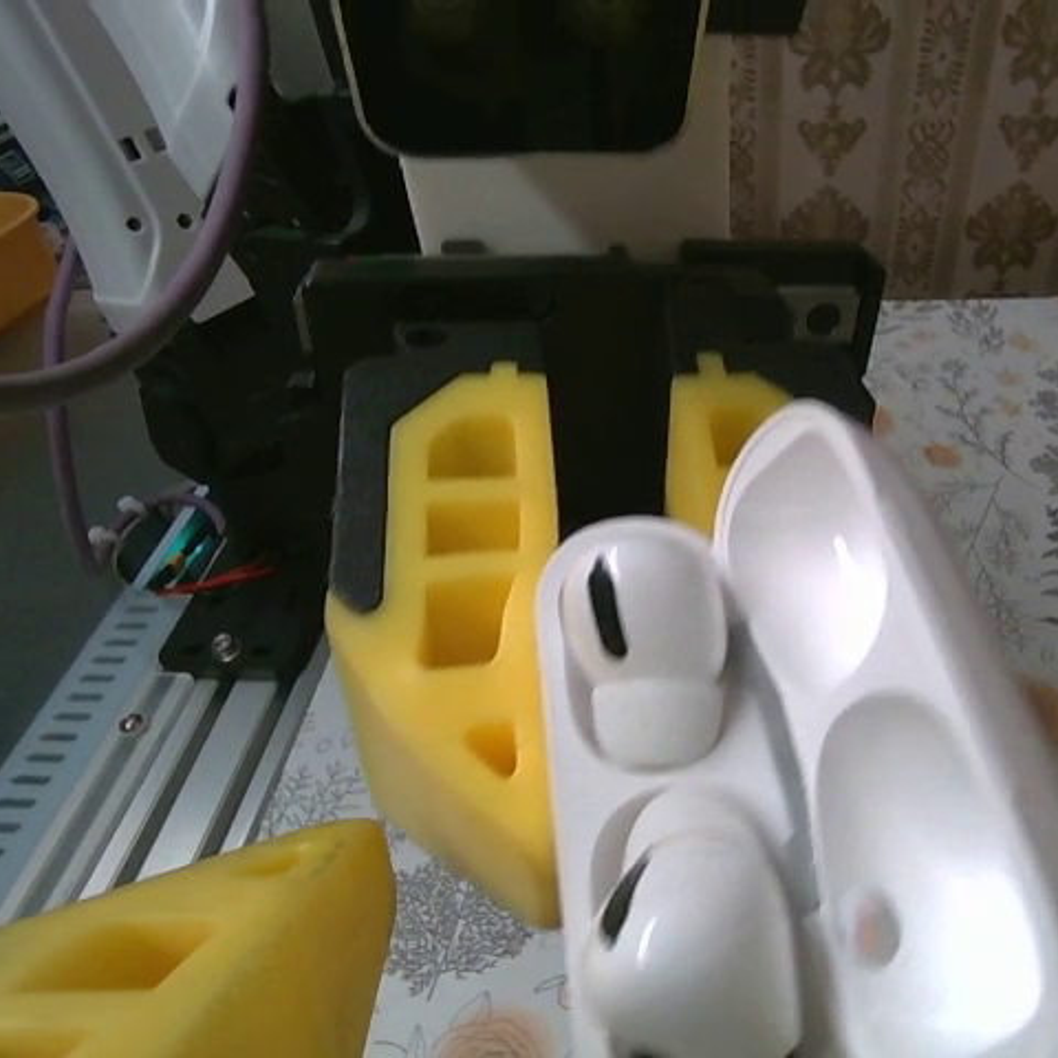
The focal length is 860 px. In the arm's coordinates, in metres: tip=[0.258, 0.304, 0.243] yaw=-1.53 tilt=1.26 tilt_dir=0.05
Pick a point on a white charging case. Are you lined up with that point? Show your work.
White charging case: at (895, 776)
Spot straight below the gripper: (669, 856)
Offset right in the image: about 0.018 m
Offset up in the image: about -0.011 m, after correcting for the viewing angle (in raw pixels, the point is above the landing spot)
Image right, in the arm's axes = (cos(yaw), sin(yaw)) = (cos(-1.53), sin(-1.53)) = (0.041, -0.999)
Image up, in the arm's axes = (-sin(yaw), cos(yaw)) = (0.999, 0.041)
Move = offset right * image right + offset up * image up = 0.018 * (0.041, -0.999) + (-0.011) * (0.999, 0.041) = (-0.010, -0.018) m
New position = tip + move = (0.258, 0.304) + (-0.010, -0.018) = (0.248, 0.286) m
Length of the move = sqrt((-0.010)^2 + (-0.018)^2) = 0.021 m
Lined up (within 0.02 m)? 0.021 >= 0.02, so no
